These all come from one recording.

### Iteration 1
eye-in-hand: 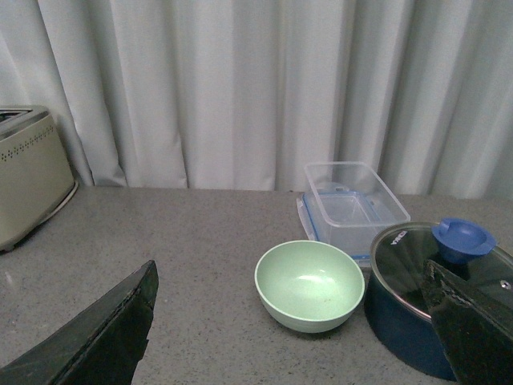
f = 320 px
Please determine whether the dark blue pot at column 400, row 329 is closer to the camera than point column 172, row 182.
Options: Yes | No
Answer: Yes

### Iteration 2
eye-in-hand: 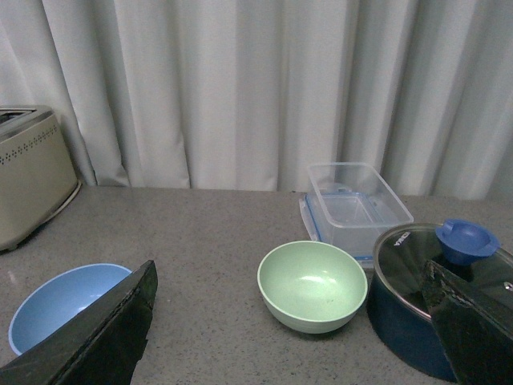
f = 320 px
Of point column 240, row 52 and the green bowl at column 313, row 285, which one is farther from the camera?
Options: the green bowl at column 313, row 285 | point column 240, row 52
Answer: point column 240, row 52
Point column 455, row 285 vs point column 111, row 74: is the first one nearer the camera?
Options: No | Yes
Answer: Yes
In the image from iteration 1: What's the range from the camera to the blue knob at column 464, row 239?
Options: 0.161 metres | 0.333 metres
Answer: 0.333 metres

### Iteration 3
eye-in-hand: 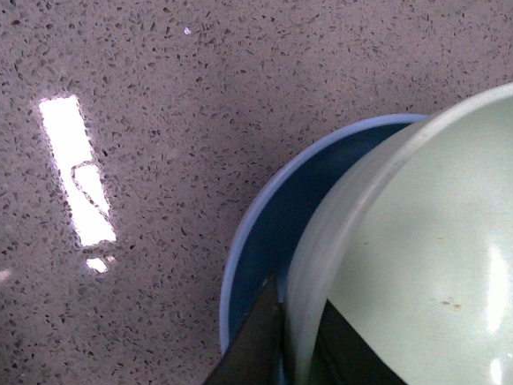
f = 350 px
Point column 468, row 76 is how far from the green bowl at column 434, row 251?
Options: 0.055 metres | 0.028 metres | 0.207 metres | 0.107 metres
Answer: 0.107 metres
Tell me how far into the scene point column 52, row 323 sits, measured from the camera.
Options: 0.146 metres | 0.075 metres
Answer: 0.146 metres
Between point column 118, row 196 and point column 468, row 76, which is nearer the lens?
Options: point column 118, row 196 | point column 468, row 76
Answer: point column 118, row 196
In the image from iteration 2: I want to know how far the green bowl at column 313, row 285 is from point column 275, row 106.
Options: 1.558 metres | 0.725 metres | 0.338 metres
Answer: 0.338 metres
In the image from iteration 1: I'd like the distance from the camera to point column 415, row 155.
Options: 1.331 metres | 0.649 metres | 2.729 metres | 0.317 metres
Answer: 0.649 metres
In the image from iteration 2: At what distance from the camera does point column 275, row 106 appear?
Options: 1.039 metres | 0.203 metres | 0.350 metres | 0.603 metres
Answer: 0.603 metres
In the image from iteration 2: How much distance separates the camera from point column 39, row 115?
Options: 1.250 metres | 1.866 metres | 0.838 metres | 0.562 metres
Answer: 0.562 metres
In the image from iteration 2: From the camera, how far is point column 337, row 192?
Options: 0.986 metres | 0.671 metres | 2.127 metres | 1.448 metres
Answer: 0.671 metres
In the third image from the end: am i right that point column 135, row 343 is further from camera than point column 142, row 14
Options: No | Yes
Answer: No
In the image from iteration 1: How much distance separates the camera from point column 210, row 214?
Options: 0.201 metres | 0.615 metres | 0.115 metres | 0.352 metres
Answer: 0.615 metres
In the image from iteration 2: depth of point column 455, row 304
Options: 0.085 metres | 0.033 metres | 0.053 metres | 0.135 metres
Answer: 0.085 metres
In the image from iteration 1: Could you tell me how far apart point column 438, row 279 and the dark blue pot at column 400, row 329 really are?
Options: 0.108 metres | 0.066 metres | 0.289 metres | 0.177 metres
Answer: 0.289 metres
